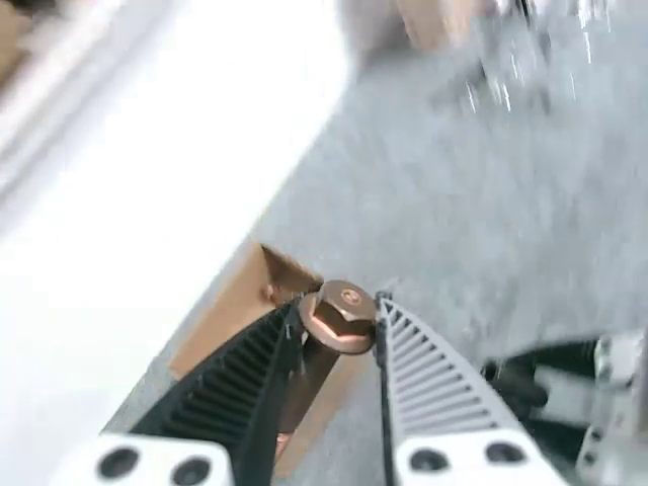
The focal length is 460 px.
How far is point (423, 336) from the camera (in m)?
0.109
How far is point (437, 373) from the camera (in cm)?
9.5
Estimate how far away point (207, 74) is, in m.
0.463
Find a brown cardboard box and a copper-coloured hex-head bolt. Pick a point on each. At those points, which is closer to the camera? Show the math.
Brown cardboard box: at (241, 303), depth ≈ 47.7 cm
Copper-coloured hex-head bolt: at (338, 314), depth ≈ 11.4 cm
Depths: 11.4 < 47.7
Answer: copper-coloured hex-head bolt
